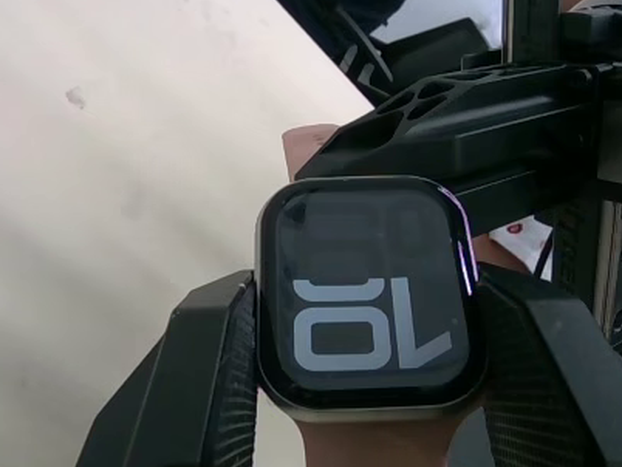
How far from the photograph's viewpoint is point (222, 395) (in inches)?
2.62

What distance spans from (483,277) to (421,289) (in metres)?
0.011

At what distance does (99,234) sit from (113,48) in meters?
0.130

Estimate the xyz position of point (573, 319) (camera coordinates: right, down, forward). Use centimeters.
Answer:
(3.3, 1.1, 7.5)

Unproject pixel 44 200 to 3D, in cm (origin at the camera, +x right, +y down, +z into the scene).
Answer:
(-9.4, -1.2, 21.5)

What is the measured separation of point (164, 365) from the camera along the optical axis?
0.071 metres

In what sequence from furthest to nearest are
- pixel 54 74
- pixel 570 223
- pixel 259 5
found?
pixel 259 5, pixel 54 74, pixel 570 223

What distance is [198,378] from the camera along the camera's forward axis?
0.068 metres

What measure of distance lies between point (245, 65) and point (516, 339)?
0.392 m

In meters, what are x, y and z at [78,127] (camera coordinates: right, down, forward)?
(-0.097, -0.044, 0.253)

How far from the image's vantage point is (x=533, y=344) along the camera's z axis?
72 millimetres

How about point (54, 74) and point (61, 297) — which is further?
point (54, 74)

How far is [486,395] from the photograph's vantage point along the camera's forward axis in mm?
91

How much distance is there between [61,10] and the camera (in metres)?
0.297

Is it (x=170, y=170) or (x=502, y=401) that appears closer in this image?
(x=502, y=401)

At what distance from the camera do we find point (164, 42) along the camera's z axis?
0.364 meters

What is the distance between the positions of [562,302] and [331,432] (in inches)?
1.44

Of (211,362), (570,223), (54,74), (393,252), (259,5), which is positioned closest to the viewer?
(211,362)

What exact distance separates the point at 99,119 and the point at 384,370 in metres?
0.222

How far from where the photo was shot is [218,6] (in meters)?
0.472

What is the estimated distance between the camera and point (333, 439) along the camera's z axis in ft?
0.287

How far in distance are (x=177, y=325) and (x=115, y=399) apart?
1.5cm

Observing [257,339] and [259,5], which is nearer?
[257,339]
